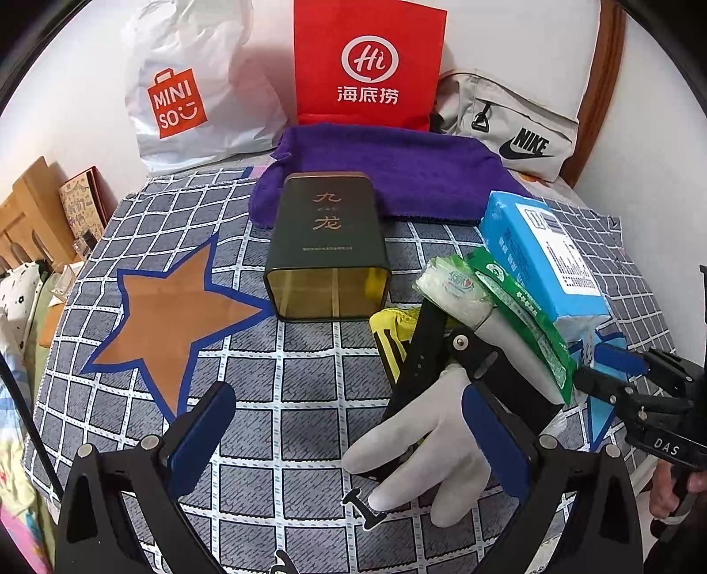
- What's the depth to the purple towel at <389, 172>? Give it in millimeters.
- 340 millimeters
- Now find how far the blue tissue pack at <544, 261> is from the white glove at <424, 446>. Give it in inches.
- 7.1 inches
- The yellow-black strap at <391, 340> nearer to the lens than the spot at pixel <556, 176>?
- Yes
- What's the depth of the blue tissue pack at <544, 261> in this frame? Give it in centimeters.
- 18.6 centimeters
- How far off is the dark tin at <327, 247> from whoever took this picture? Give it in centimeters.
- 16.6 centimeters
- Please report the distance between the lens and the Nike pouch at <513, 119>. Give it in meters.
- 0.334 meters
